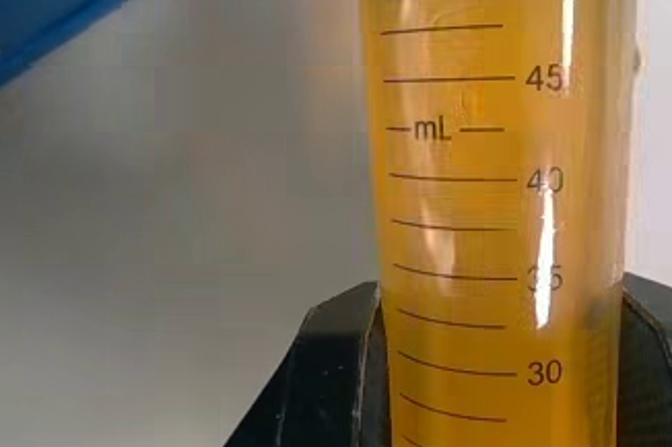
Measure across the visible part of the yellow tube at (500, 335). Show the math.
Actual size ≈ 2.4 cm
Edges: (388, 335), (617, 335)
Apparent size = 617 - 388 = 229 px
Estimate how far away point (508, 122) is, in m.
0.08
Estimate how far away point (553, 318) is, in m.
0.08
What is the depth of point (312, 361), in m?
0.08
